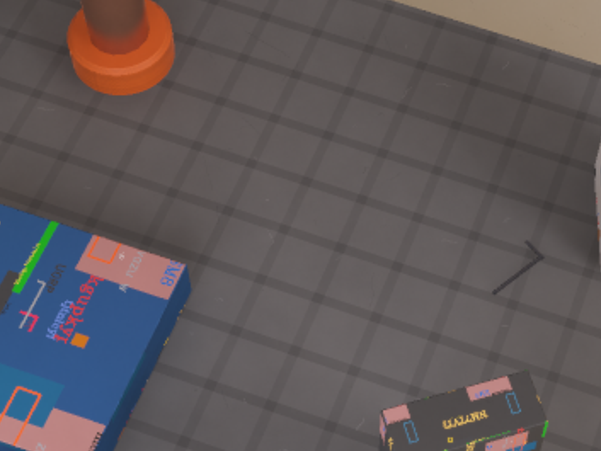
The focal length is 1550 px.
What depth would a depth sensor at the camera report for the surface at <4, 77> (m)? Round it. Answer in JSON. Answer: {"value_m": 1.27}
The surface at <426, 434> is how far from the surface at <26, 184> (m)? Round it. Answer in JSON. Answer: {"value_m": 0.45}
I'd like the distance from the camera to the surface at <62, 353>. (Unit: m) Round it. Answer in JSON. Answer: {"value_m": 1.10}
